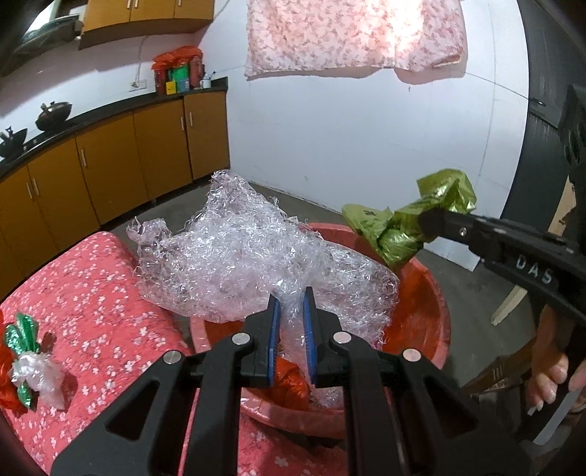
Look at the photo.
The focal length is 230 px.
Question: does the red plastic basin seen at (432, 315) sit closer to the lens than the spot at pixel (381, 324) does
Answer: No

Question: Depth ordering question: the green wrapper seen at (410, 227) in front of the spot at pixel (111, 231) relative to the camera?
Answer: Yes

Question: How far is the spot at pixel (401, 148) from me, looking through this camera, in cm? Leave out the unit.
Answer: 92.7

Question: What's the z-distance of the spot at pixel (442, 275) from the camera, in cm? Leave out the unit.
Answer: 91.2

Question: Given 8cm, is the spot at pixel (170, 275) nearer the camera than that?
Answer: No

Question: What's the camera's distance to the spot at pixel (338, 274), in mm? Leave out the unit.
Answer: 135

